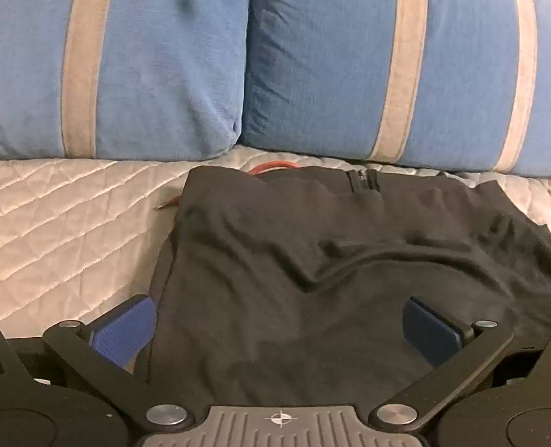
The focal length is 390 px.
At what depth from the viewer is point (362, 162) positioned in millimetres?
472

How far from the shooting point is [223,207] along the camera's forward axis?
29.7cm

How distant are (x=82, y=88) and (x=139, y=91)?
60 millimetres

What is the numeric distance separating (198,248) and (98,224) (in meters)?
0.122

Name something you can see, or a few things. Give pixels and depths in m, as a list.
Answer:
- black garment (337, 281): 0.273 m

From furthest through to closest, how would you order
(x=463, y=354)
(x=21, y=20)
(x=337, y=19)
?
(x=337, y=19) → (x=21, y=20) → (x=463, y=354)

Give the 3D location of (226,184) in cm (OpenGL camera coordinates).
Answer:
(-4.2, 3.3, -32.4)

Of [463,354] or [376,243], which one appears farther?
[376,243]

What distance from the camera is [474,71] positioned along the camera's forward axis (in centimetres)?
41.7

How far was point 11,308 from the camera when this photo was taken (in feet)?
0.793

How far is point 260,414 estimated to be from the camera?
63mm

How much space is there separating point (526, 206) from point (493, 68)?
0.187 m

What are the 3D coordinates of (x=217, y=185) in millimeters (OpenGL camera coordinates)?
(-48, 31, -321)

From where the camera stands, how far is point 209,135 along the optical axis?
404 mm

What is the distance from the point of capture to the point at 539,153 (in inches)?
19.32

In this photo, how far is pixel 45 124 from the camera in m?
0.347

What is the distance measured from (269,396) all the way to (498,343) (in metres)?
0.152

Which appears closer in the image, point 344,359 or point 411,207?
point 344,359
